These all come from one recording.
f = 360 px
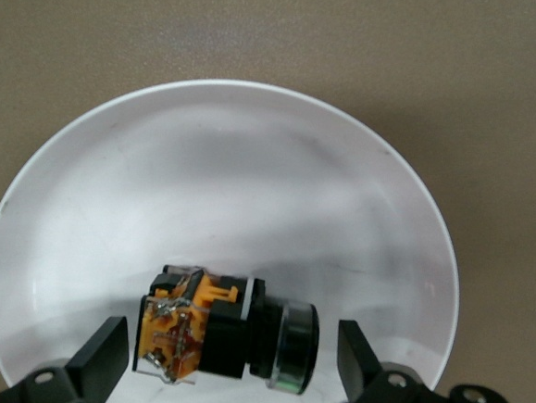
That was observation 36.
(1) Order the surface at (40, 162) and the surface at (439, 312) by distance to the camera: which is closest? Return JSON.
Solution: {"estimate": "surface at (40, 162)"}
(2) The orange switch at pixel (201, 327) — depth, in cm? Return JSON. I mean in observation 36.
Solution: {"estimate_cm": 13.0}
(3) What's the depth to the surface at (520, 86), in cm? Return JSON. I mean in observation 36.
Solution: {"estimate_cm": 13.8}
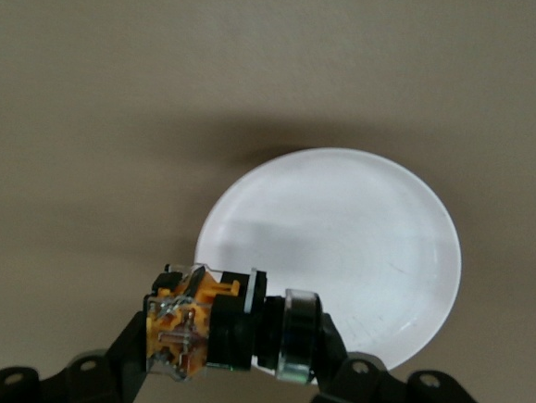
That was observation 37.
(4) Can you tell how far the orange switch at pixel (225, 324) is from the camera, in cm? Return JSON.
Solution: {"estimate_cm": 12.9}
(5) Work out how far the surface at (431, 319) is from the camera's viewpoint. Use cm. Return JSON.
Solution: {"estimate_cm": 26.3}
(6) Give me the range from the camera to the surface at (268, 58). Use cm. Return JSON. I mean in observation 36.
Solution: {"estimate_cm": 13.3}
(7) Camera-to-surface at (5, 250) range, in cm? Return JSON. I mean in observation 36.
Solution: {"estimate_cm": 13.3}
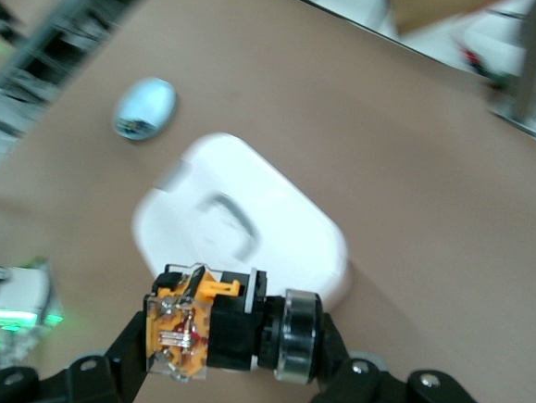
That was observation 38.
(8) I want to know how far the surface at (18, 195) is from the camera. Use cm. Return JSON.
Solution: {"estimate_cm": 109.0}
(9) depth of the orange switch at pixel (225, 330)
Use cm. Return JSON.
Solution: {"estimate_cm": 13.3}
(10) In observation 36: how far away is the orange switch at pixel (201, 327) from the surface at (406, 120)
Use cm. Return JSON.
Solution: {"estimate_cm": 11.1}
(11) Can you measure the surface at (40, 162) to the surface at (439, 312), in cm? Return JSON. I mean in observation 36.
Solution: {"estimate_cm": 15.9}
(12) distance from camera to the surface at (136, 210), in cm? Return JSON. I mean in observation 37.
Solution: {"estimate_cm": 26.6}
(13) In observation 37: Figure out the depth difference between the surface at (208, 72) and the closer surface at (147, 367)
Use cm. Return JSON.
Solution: {"estimate_cm": 9.6}
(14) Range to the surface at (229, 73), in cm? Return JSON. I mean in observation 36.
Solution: {"estimate_cm": 13.4}
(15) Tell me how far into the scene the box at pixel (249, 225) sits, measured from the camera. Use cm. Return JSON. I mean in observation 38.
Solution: {"estimate_cm": 46.7}
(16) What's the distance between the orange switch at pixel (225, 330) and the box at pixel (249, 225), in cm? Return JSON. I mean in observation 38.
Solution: {"estimate_cm": 33.4}
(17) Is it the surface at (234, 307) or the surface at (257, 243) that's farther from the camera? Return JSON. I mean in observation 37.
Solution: {"estimate": "surface at (257, 243)"}
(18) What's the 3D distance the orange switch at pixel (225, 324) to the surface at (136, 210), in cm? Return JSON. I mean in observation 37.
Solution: {"estimate_cm": 16.5}
